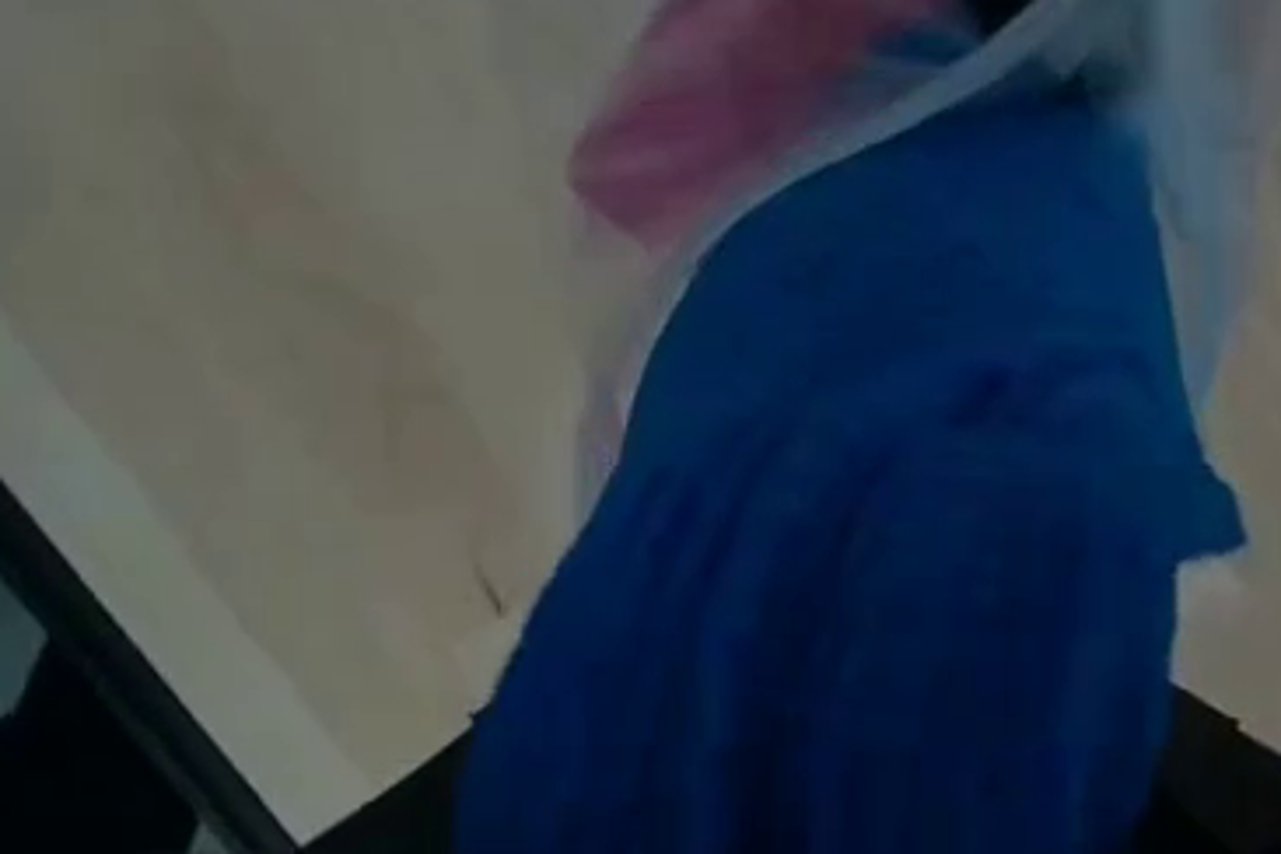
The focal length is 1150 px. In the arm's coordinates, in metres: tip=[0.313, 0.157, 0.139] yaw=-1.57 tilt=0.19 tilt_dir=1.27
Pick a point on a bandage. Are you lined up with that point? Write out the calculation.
Bandage: pixel (873, 526)
Where the gripper would land: (820, 622)
Error right in the image ≈ 0.005 m
Error up in the image ≈ 0.022 m
Image right, in the arm's axes = (cos(yaw), sin(yaw)) = (cos(-1.57), sin(-1.57)) = (0.001, -1.000)
Image up, in the arm's axes = (-sin(yaw), cos(yaw)) = (1.000, 0.001)
Move = error right × image right + error up × image up = 0.005 × (0.001, -1.000) + 0.022 × (1.000, 0.001) = (0.022, -0.005) m
New position = tip + move = (0.313, 0.157) + (0.022, -0.005) = (0.335, 0.152) m
Length of the move = √(0.022² + (-0.005)²) = 0.023 m
Lined up (within 0.02 m)? 0.023 ≥ 0.02, so no
